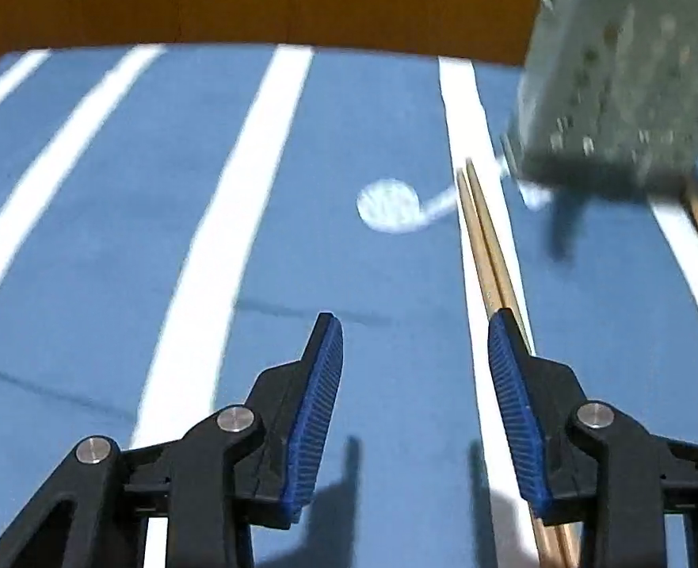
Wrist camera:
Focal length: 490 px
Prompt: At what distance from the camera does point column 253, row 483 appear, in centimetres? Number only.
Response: 7.3

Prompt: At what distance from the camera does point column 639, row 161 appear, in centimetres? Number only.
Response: 25.9

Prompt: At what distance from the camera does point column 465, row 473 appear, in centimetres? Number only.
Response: 17.1

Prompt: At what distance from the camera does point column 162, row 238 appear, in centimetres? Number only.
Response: 23.8

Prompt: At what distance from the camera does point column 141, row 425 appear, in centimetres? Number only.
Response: 17.7

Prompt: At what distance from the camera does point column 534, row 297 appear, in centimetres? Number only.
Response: 22.5

